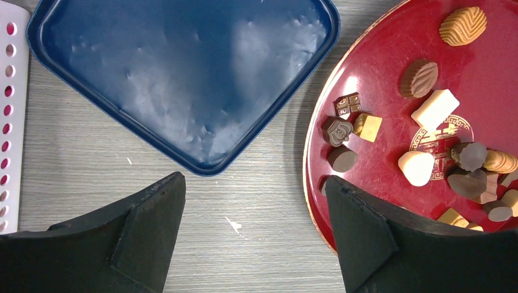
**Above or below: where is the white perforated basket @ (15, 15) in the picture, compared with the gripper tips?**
In the picture, the white perforated basket @ (15, 15) is above the gripper tips.

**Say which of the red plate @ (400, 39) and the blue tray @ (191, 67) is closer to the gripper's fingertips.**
The nearer one: the blue tray.

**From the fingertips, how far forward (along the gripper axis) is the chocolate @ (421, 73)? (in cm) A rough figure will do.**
It's 11 cm.

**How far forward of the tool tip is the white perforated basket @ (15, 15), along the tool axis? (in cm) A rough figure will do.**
11 cm more.

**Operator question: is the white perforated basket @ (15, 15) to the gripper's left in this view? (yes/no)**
Yes.

